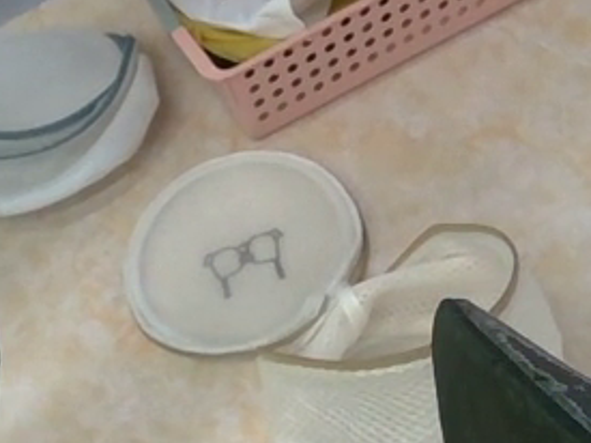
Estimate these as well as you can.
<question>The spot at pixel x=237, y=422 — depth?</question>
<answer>Approx. 22.0 in</answer>
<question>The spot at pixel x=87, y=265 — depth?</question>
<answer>Approx. 25.4 in</answer>
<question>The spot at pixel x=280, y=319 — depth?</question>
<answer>Approx. 23.3 in</answer>
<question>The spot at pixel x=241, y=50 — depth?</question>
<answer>Approx. 25.1 in</answer>
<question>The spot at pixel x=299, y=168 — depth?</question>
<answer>Approx. 25.7 in</answer>
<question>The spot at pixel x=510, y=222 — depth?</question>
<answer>Approx. 23.6 in</answer>
